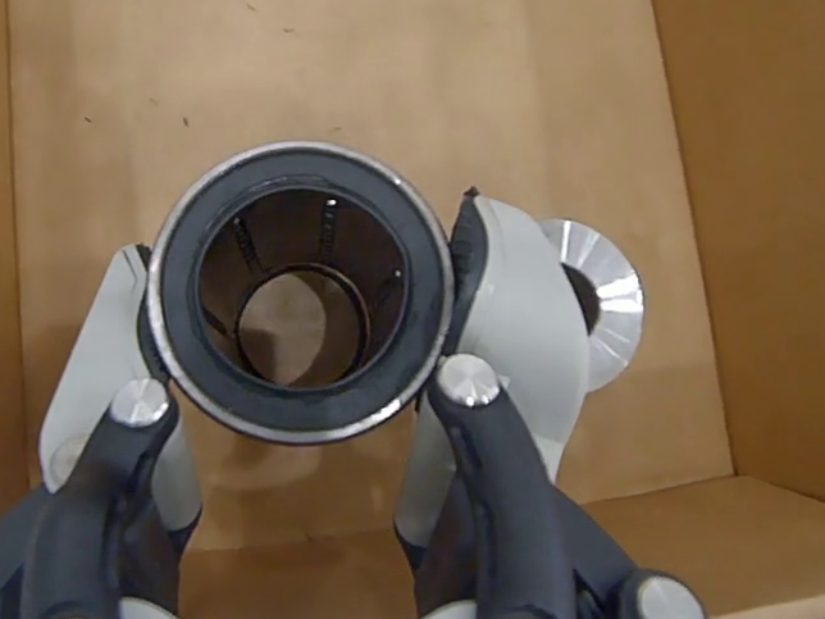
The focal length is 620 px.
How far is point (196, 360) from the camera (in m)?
0.103
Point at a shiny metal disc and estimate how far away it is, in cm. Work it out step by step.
Location: (602, 281)
Opposite edges: (582, 225), (624, 370)
Size in the image = √((624 - 582)² + (370 - 225)²) = 151 px
Real size ≈ 3.3 cm
Distance = focal length × real size / size in the image = 620 × 3.3 / 151 = 13.5 cm
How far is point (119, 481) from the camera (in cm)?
7.9
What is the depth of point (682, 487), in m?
0.176
